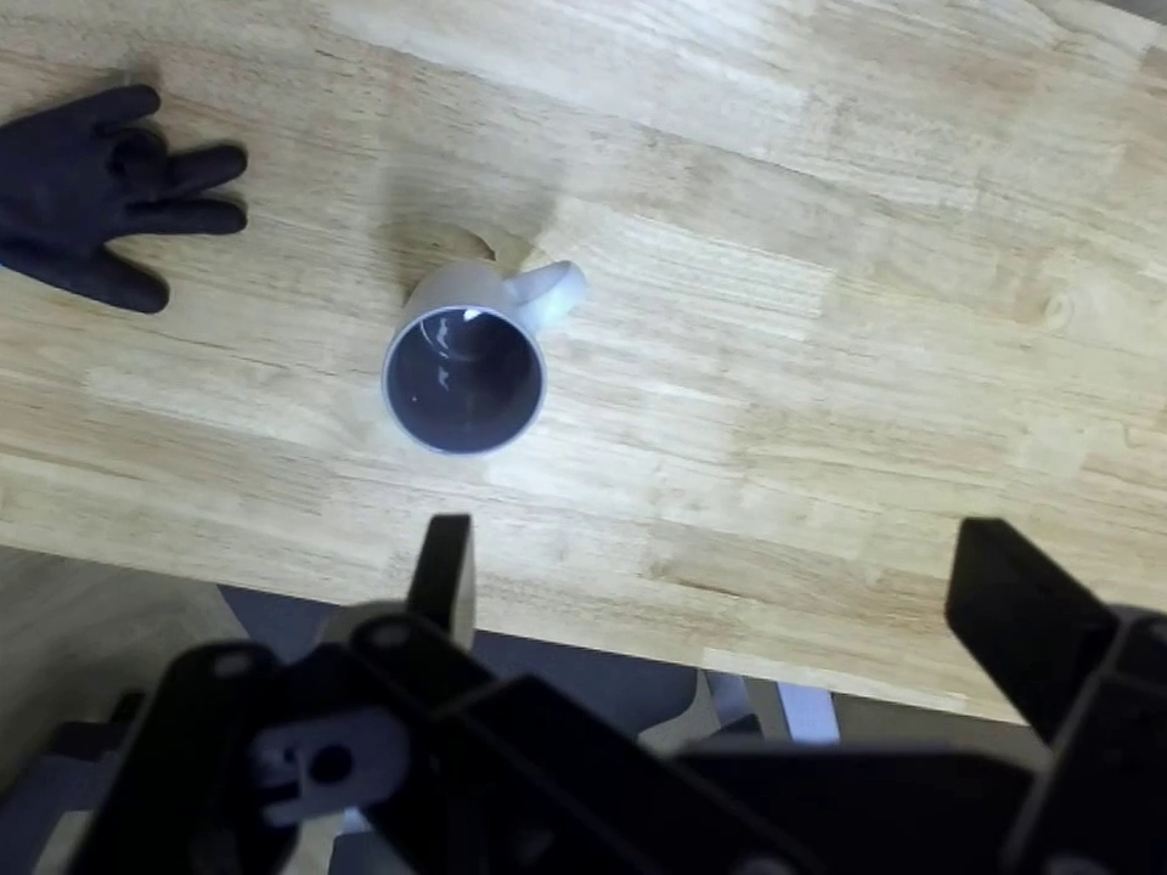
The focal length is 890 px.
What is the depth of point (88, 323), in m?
0.55
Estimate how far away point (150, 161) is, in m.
0.50
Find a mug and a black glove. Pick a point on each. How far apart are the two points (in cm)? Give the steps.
Mug: at (462, 360), depth ≈ 57.1 cm
Black glove: at (78, 180), depth ≈ 50.1 cm
Offset across the image ≈ 22.9 cm
Depth offset = 57.1 - 50.1 = 7.0 cm
Distance = √(offset across the image² + depth offset²) = √(22.9² + 7.0²) = 23.9 cm
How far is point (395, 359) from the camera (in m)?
0.47
